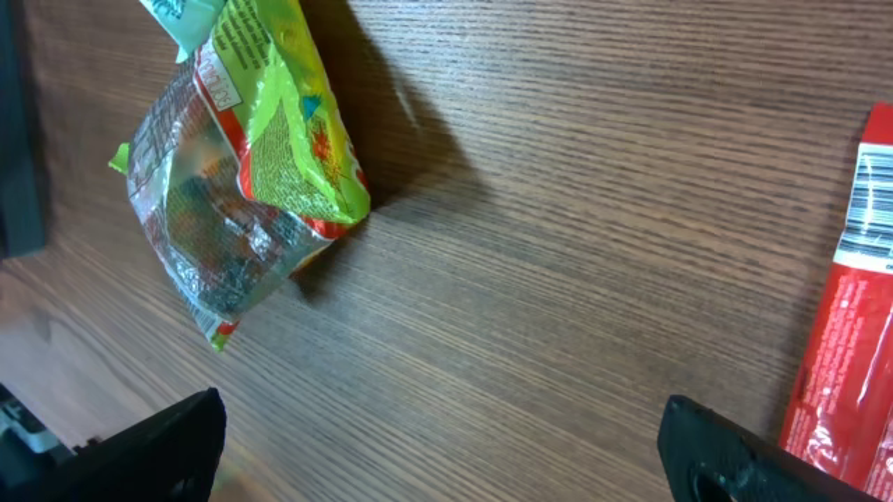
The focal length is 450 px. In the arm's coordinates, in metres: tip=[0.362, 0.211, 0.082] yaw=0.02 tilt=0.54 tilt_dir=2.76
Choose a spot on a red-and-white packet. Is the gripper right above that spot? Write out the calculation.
Red-and-white packet: pixel (839, 420)
Spot straight below the gripper: (560, 291)
Offset right in the image ≈ 0.087 m
Offset up in the image ≈ -0.023 m
Image right, in the arm's axes = (cos(yaw), sin(yaw)) = (cos(0.02), sin(0.02)) = (1.000, 0.020)
Image up, in the arm's axes = (-sin(yaw), cos(yaw)) = (-0.020, 1.000)
Move = offset right × image right + offset up × image up = 0.087 × (1.000, 0.020) + (-0.023) × (-0.020, 1.000) = (0.087, -0.021) m
Target = tip + move = (0.362, 0.211) + (0.087, -0.021) = (0.449, 0.190) m
Distance to move = √(0.087² + (-0.021)²) = 0.089 m
Lined up (within 0.02 m)? 0.089 ≥ 0.02, so no
